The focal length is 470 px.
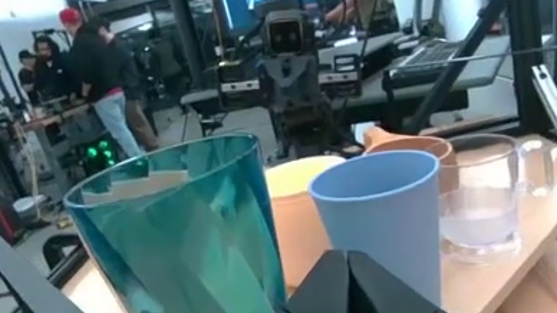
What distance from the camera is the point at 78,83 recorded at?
426.9cm

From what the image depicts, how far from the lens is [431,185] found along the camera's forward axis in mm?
262

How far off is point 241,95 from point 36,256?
3446 mm

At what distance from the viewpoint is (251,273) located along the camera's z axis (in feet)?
0.66

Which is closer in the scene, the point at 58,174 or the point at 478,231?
the point at 478,231

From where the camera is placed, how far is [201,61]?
1344 millimetres

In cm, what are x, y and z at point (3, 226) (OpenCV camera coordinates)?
(-225.9, 57.9, 389.5)

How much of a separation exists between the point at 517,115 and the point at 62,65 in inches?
169.51

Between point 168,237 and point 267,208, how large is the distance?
0.05 m

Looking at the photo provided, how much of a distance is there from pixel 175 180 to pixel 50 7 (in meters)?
4.98

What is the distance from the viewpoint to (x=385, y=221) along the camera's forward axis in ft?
0.83

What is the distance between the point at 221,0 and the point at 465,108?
635 millimetres

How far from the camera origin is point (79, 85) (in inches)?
168.76

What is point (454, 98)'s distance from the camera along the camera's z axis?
909 millimetres

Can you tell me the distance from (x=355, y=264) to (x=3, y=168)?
4.88 metres

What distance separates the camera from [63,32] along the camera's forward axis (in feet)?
14.29

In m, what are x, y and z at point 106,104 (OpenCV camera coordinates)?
(-1.513, -0.456, 4.251)

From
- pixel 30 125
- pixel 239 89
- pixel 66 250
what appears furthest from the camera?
pixel 30 125

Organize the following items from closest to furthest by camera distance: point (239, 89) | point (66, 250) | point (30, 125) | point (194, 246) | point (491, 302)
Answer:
point (194, 246) → point (491, 302) → point (239, 89) → point (66, 250) → point (30, 125)

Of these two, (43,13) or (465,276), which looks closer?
(465,276)

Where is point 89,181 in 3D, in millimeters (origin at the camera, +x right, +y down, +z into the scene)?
(-92, 13, 232)

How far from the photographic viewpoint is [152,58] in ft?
15.31
